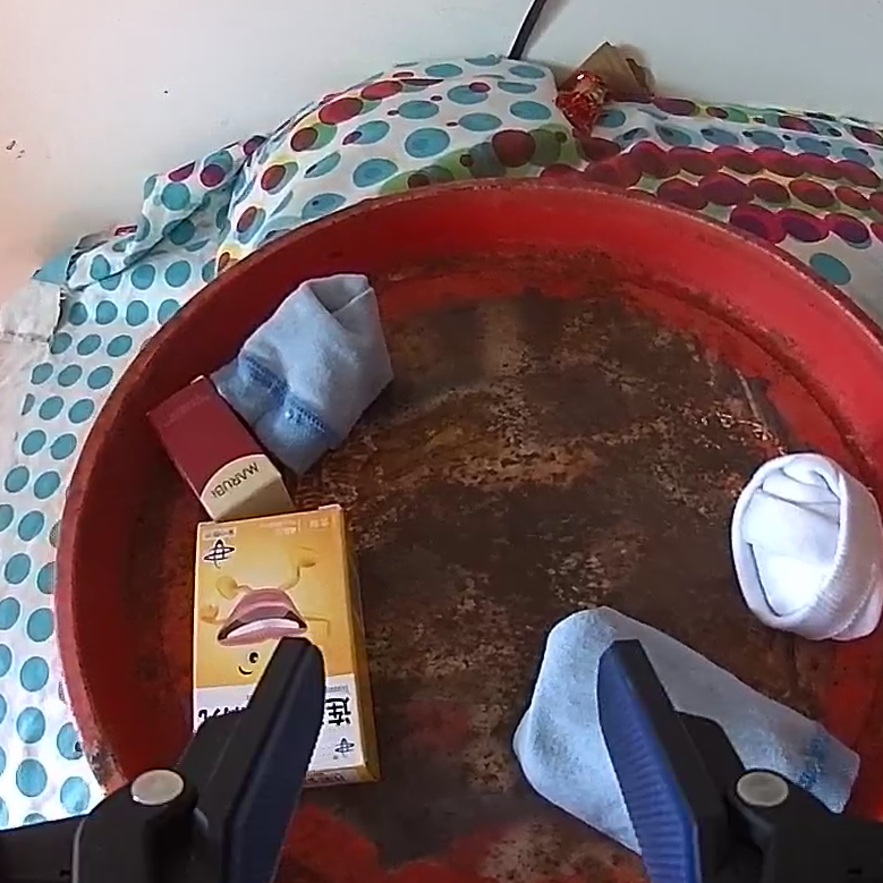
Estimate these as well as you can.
- What's the grasp width for the small maroon box?
- ~1.2 inches
- Range to the small maroon box?
- ~9.3 inches
- Between the round red tray and the rolled white sock, which is further from where the shot was taken?
- The round red tray
- Using depth, how far is the yellow carton located at (272, 592) from the round red tray located at (96, 478)?
- ~3.2 inches
